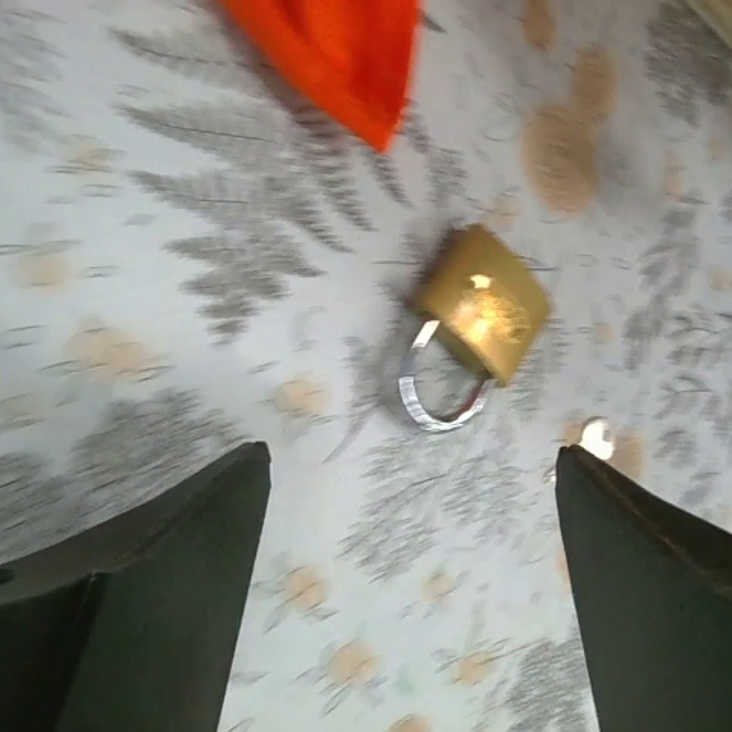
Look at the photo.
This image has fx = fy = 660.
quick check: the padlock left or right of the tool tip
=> right
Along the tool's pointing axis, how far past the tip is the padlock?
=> about 3.5 inches
